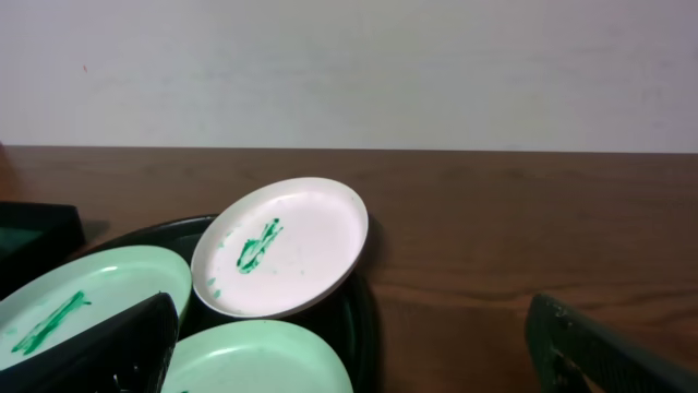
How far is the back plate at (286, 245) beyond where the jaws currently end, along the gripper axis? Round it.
23 cm
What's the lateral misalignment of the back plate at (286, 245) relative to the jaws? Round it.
Left 6 cm
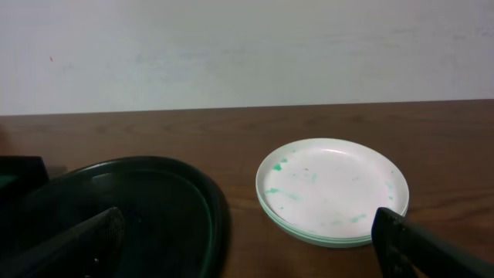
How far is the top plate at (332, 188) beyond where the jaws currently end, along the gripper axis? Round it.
20 cm
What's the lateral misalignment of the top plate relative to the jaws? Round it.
Right 11 cm
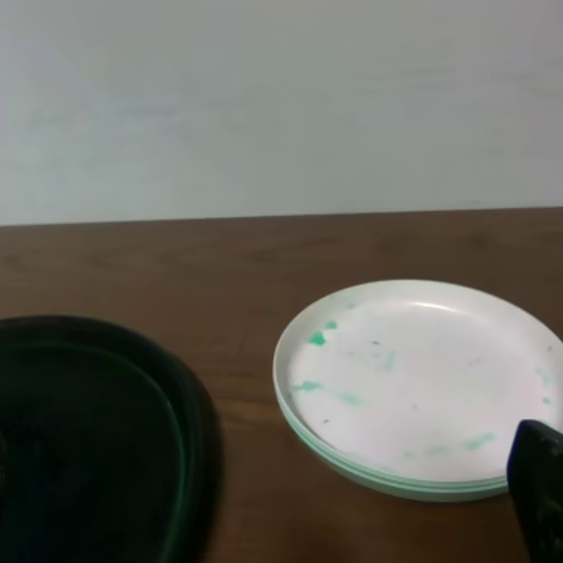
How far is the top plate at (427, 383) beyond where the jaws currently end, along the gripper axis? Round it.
20 cm
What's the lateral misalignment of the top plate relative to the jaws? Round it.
Right 11 cm
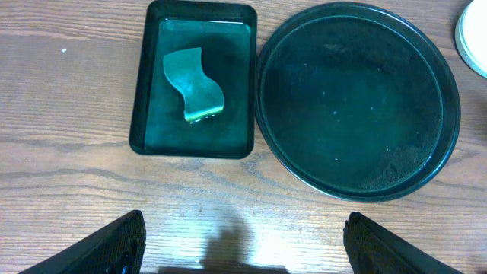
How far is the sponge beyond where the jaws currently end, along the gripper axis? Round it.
32 cm
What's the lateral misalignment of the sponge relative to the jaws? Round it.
Left 8 cm
